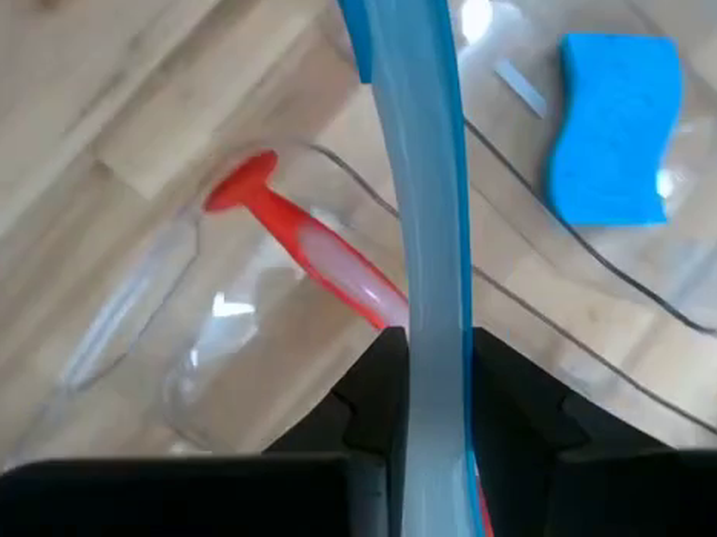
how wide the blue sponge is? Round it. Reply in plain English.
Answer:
About 6 cm.
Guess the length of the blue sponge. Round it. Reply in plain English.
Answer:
It comes to about 10 cm.
